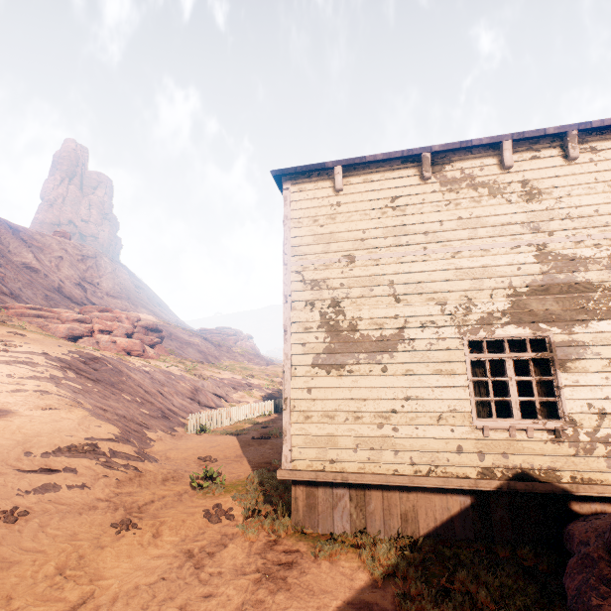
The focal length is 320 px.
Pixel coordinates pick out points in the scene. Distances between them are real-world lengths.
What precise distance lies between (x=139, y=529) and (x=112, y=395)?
1087 cm

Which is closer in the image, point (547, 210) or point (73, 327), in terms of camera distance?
point (547, 210)

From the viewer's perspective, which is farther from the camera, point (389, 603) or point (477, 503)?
point (477, 503)

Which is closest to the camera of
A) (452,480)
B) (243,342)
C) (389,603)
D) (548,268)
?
(389,603)

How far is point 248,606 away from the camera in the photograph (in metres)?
3.78

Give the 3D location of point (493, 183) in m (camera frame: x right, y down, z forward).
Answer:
(3.64, -2.35, 6.16)

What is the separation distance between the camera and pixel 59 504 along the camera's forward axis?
20.6ft

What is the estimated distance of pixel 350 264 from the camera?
6.43m

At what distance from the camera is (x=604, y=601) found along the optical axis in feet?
10.6

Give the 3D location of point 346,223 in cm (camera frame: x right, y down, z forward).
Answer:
(86, -171, 665)

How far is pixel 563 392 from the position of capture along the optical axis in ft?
16.9

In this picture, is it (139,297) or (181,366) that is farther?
(139,297)

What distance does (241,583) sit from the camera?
13.9 ft

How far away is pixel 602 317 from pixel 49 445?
40.1ft

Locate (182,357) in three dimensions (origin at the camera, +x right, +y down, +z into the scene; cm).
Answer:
(-1457, 616, 3743)

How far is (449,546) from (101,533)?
19.6 ft

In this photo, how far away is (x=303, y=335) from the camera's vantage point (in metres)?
6.33

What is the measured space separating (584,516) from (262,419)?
1898 centimetres

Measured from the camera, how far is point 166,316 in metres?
71.9

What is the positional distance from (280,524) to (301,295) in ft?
14.2

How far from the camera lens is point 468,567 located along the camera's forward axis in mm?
4339

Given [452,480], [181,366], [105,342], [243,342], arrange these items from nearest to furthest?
[452,480]
[105,342]
[181,366]
[243,342]

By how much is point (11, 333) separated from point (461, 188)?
21.7m
